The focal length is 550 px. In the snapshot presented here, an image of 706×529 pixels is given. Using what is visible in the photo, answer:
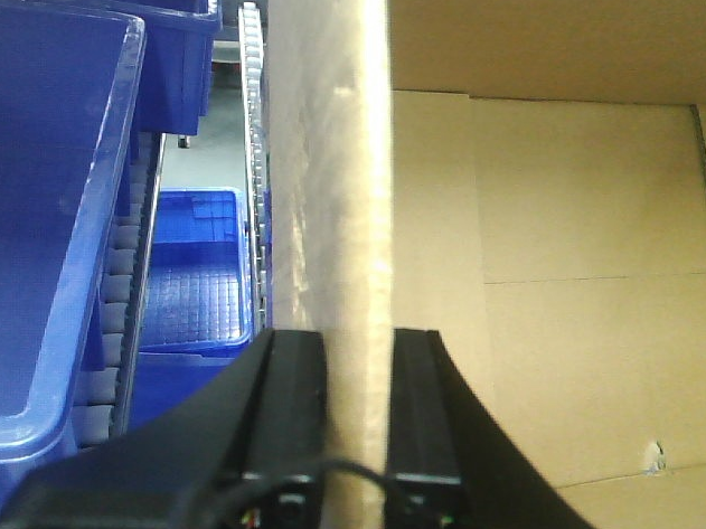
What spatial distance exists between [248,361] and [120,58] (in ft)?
1.598

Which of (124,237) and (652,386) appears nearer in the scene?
(652,386)

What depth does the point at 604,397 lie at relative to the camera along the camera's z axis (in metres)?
0.364

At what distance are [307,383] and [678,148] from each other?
16.34 inches

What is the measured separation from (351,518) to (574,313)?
1.002 feet

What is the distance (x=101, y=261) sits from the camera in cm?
34.9

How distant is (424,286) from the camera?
1.134 feet

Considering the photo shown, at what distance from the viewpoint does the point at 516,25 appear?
0.934 ft

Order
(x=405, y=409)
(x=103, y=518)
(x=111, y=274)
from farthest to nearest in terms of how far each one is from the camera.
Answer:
(x=111, y=274) > (x=405, y=409) > (x=103, y=518)

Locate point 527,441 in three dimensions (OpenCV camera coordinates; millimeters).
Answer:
(106, 108, 347)

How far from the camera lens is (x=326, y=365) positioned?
0.104 meters

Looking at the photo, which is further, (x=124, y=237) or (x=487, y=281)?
(x=124, y=237)

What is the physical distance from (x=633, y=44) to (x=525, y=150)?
85mm

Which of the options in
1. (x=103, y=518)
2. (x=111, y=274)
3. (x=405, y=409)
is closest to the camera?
(x=103, y=518)

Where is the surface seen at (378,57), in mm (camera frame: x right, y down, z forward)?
(4, -35, 91)

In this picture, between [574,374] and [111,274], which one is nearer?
[574,374]

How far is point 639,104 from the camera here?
40.9 cm

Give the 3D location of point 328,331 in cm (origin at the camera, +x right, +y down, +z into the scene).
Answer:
(-0.5, 1.3, 10.8)

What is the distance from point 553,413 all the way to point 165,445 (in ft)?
1.064

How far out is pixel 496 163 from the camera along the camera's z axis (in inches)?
14.34

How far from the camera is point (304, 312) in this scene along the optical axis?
5.18 inches

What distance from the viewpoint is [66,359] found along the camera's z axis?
28.4 cm

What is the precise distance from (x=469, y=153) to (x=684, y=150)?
17.7 cm
